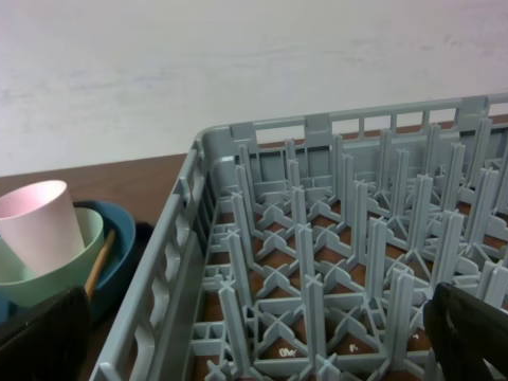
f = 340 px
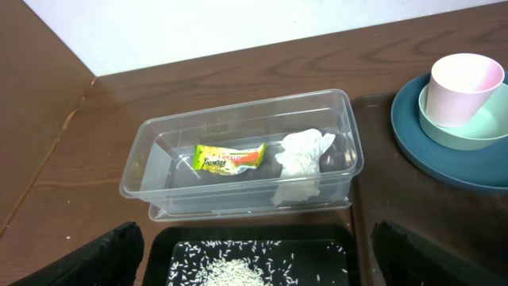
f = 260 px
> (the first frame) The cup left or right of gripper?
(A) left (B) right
A
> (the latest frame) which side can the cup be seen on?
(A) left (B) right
B
